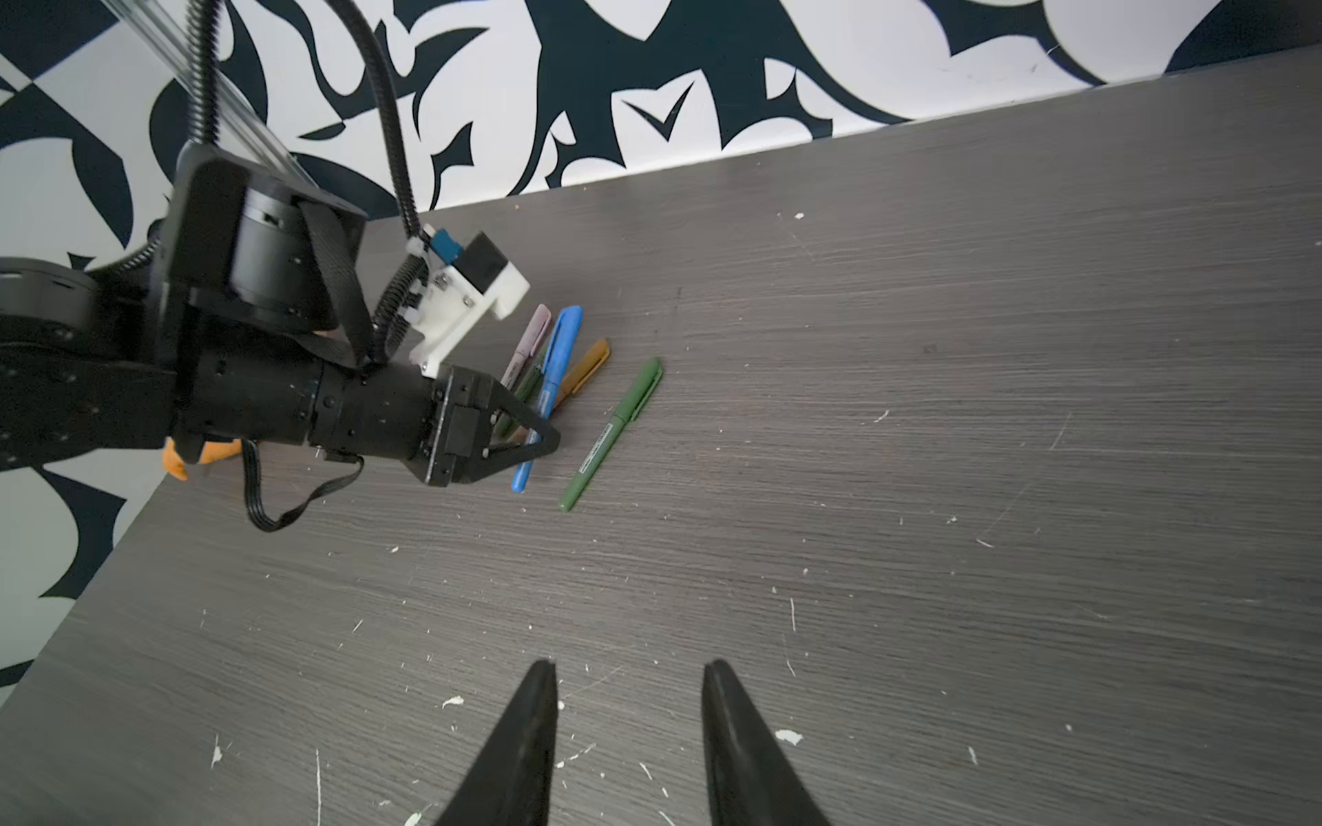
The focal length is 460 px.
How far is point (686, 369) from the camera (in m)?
0.38
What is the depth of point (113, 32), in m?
0.56
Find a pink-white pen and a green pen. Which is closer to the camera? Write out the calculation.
Pink-white pen: pixel (539, 316), depth ≈ 46.4 cm
Green pen: pixel (631, 405), depth ≈ 37.3 cm
Comparison: 37.3 < 46.4
Answer: green pen
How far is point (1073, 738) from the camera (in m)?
0.21
